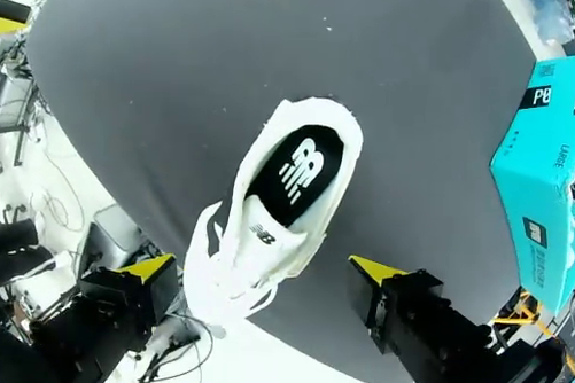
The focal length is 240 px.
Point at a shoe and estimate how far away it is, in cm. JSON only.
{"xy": [257, 236], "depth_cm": 18.2}
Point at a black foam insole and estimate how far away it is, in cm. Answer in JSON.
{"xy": [301, 167], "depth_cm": 22.2}
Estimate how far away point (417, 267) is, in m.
0.276
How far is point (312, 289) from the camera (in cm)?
29.4
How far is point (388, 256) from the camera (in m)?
0.277
